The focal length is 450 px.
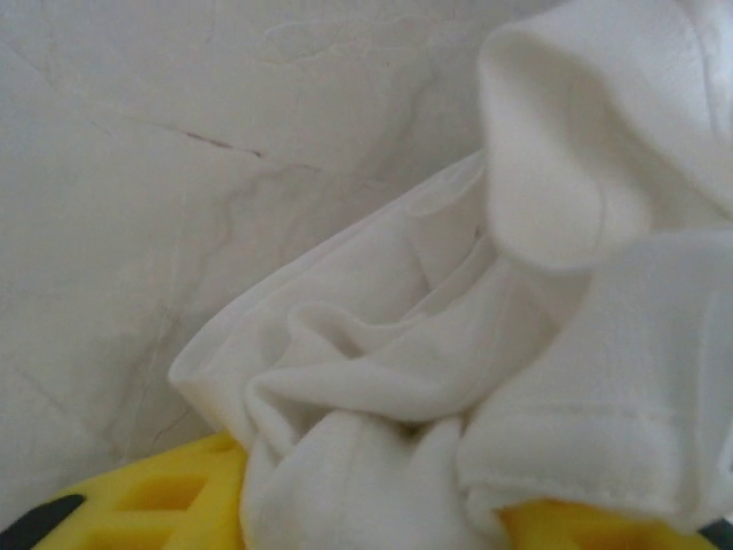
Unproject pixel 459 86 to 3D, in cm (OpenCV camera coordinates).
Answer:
(2.9, -5.5, 13.1)

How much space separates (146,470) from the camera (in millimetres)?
71

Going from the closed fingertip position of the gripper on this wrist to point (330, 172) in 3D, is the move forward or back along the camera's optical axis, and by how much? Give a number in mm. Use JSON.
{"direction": "forward", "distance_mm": 18}

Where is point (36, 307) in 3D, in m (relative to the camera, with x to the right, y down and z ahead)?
(-0.061, 0.006, 0.084)

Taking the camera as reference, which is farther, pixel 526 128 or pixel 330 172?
pixel 330 172

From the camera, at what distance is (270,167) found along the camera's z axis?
105 mm

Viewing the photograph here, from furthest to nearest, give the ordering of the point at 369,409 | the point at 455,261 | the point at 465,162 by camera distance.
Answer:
the point at 465,162, the point at 455,261, the point at 369,409

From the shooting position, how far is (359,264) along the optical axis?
0.103 metres

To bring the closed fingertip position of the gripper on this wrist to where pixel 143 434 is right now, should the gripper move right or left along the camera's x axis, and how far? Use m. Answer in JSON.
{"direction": "left", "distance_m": 0.043}

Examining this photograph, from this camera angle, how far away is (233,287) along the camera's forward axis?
9.7 cm

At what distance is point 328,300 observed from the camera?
9.7cm

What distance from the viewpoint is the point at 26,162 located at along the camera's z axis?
0.087 m

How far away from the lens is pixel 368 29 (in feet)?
0.402

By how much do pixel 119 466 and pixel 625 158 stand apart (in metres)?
0.108

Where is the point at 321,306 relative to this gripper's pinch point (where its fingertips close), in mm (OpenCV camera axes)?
(-9, -29, 2)

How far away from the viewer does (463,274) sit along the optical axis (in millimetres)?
96

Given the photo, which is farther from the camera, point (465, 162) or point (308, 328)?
point (465, 162)

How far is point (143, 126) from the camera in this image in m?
0.096

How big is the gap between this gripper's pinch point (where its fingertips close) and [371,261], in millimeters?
40

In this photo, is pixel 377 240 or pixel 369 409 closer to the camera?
pixel 369 409

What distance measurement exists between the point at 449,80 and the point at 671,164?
0.071 m

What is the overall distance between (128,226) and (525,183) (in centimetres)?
7.8

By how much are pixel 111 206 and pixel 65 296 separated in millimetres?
20

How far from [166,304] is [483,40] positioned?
0.119 m

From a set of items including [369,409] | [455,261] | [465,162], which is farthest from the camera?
[465,162]

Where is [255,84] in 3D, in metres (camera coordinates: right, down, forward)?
(-0.025, -0.046, 0.108)

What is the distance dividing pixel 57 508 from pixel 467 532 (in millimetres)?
56
